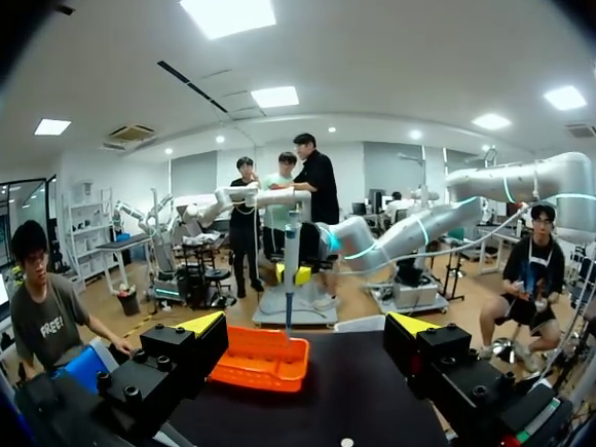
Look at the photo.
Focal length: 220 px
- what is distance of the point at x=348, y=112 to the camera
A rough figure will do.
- 3.4 m
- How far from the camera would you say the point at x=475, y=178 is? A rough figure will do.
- 0.4 m
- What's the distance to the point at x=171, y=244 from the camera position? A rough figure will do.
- 2.6 m
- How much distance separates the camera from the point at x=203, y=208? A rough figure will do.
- 1.6 m
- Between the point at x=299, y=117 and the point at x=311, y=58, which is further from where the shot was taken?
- the point at x=299, y=117
